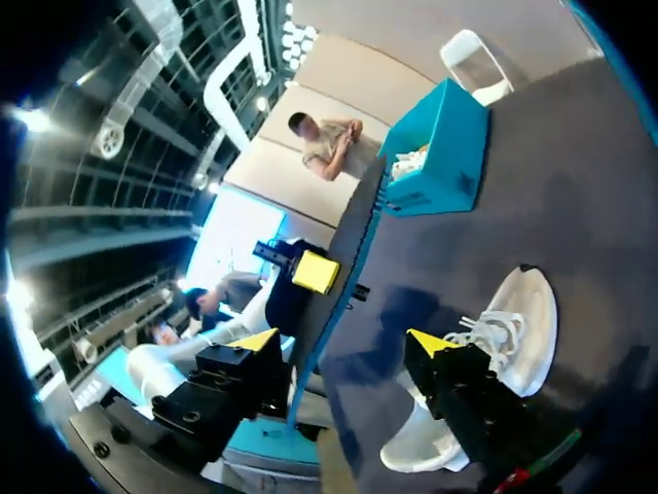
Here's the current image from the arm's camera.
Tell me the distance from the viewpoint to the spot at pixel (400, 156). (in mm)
532
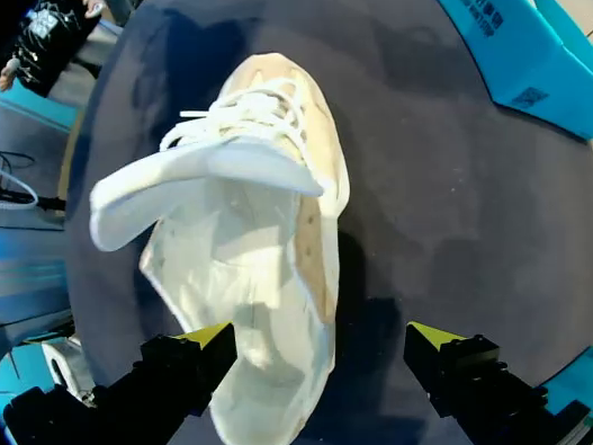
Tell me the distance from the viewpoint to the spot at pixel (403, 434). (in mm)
169
